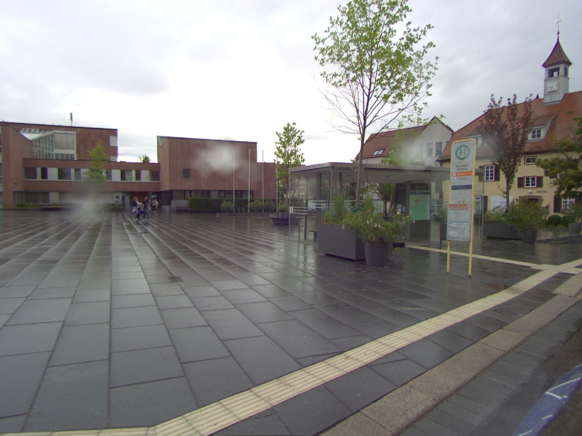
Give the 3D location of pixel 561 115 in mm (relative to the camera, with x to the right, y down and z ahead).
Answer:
(25278, -9253, 35546)

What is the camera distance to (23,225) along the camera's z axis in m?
46.4

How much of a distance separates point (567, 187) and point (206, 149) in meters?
38.1

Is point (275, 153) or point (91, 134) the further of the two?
point (91, 134)

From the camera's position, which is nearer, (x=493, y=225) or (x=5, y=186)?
(x=493, y=225)

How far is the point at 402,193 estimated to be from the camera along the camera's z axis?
15.6 metres

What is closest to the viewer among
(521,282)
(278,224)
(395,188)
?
(521,282)

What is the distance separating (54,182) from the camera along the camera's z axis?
47658 millimetres

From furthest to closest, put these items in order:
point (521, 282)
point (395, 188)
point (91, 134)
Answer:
point (91, 134)
point (395, 188)
point (521, 282)

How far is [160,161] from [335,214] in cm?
4764

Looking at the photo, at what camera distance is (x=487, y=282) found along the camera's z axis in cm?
769

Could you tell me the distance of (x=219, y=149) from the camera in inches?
1922

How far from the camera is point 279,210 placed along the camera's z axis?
25231 mm

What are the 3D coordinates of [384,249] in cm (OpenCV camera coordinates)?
(226, 73, 896)

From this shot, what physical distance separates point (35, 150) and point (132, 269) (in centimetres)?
6221

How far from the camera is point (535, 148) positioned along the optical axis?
34.2 metres

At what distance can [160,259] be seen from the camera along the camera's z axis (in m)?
8.62

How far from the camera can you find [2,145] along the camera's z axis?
3966 cm

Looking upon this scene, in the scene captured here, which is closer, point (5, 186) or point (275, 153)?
point (275, 153)

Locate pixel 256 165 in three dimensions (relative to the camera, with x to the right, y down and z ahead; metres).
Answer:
(-4.96, -7.30, 51.42)

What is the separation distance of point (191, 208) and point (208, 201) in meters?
2.24

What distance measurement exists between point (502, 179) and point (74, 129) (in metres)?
61.3

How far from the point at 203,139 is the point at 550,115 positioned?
38.1 metres
